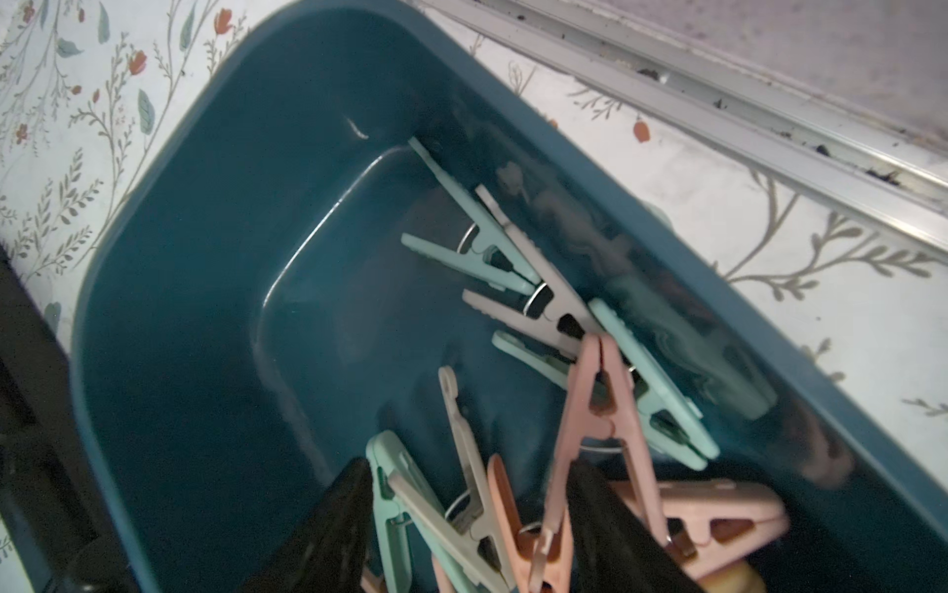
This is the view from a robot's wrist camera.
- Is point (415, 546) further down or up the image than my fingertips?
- Point (415, 546) is further down in the image.
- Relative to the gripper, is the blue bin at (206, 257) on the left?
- yes
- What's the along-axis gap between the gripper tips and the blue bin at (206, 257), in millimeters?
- Something like 65 mm.
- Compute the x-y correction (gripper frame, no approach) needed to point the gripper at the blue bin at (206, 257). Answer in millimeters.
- It's 110 mm to the left and 38 mm up in the gripper's frame.
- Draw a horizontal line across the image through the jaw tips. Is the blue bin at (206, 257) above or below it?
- The blue bin at (206, 257) appears above the jaw tips in the image.
